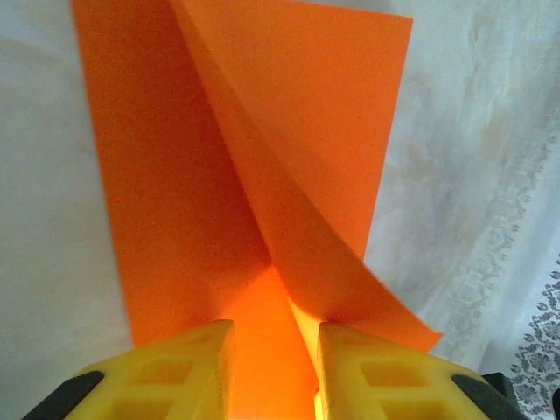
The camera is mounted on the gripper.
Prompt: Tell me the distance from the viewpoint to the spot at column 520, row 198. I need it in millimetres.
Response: ~372 millimetres

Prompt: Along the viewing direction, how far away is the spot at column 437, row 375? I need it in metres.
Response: ~0.063 metres

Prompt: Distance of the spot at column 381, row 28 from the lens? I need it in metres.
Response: ~0.110 metres

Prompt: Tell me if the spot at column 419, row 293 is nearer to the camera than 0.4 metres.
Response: yes

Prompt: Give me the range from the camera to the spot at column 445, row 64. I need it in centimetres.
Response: ~15.3 centimetres

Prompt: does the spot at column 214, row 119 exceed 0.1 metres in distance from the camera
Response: no

